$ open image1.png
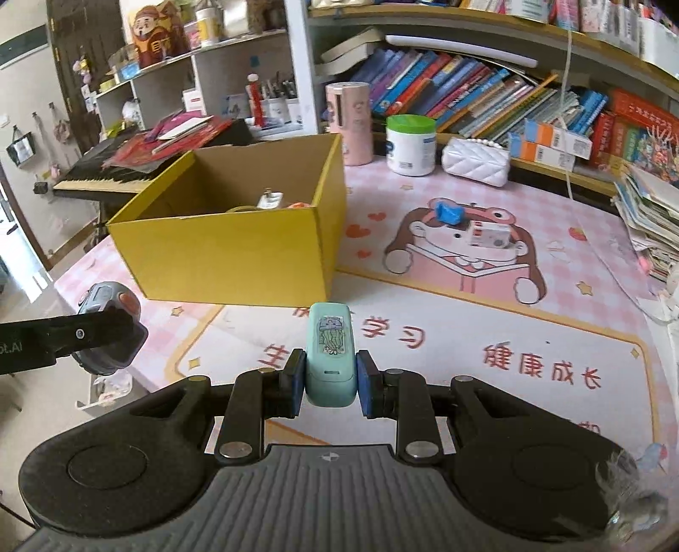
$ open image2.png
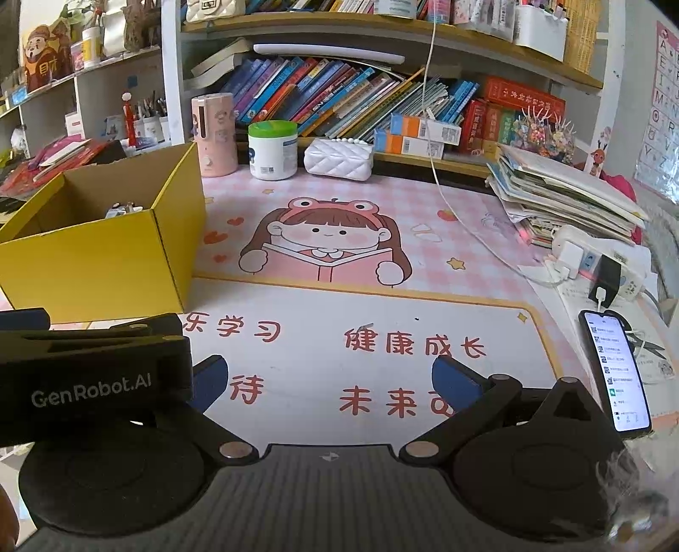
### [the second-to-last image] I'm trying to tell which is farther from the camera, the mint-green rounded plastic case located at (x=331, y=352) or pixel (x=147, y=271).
pixel (x=147, y=271)

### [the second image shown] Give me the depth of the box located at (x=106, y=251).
23.1 centimetres

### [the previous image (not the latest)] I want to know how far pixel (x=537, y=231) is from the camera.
40.1 centimetres

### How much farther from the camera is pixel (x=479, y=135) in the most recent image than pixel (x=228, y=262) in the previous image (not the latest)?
32.7 centimetres

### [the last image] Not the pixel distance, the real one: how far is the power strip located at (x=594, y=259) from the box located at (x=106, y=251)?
60.5 centimetres

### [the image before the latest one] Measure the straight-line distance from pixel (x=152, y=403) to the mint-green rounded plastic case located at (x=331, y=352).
8.0 centimetres

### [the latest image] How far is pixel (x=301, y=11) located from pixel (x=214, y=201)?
44.4 centimetres

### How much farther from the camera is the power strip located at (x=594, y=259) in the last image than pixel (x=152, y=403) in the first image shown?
27.7 centimetres

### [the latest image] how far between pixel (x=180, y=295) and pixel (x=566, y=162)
80.4 centimetres

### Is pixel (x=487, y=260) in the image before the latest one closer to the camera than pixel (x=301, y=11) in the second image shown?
yes

